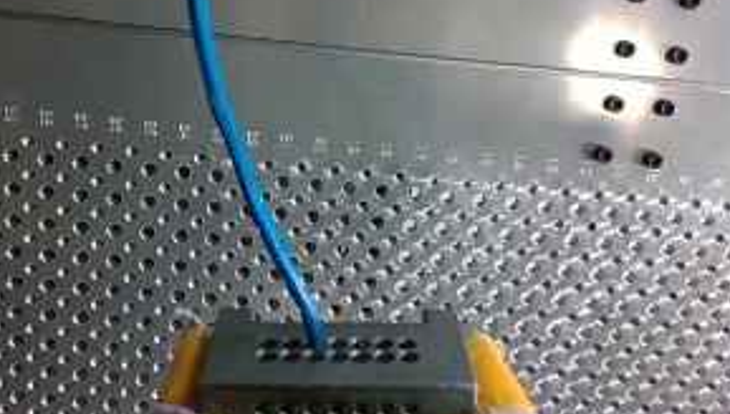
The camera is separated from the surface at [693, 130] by forty-six centimetres.
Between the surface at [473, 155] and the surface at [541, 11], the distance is nine centimetres.
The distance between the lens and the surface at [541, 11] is forty-four centimetres.
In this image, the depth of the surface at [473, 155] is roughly forty-six centimetres.
